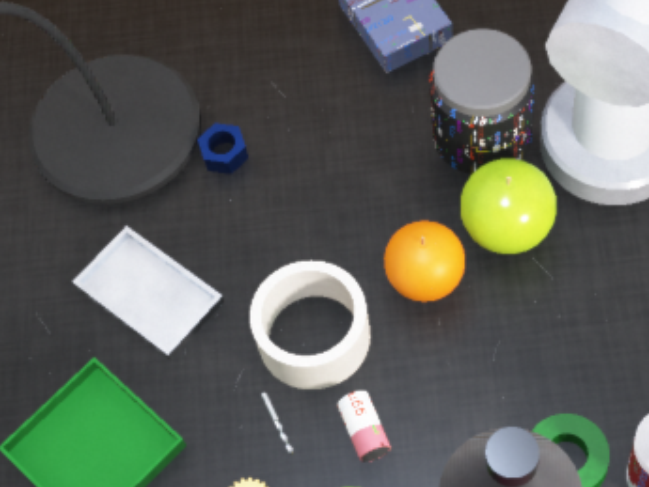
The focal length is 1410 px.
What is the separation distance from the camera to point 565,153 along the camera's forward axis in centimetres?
119.7

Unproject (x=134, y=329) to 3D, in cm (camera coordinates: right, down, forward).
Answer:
(-15.9, 7.2, 118.8)

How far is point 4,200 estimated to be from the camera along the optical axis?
1.273m

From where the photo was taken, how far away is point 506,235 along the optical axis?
3.758 feet

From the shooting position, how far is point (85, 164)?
1260 millimetres

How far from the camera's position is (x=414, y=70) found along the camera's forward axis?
1.294 meters

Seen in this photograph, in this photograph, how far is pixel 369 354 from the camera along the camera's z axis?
3.826 ft

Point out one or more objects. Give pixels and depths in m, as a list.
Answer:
- box (395, 14): 1.292 m
- battery (364, 425): 1.110 m
- tray (93, 448): 1.149 m
- jar (482, 98): 1.144 m

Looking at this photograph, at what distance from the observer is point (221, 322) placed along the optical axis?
1194mm

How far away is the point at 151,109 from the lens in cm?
128.1

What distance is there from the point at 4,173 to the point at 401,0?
0.395m

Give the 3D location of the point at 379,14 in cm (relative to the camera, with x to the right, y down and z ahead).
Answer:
(5.0, -21.1, 129.4)
